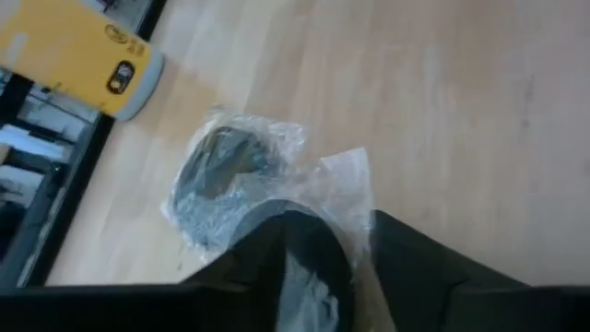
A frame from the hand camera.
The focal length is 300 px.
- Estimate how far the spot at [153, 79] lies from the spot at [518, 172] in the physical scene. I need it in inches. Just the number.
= 14.9
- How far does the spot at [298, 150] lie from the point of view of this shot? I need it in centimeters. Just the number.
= 16.2
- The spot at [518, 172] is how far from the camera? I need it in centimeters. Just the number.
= 9.6
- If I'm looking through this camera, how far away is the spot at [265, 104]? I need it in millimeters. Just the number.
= 202
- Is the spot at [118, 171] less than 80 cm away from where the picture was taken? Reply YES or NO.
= YES
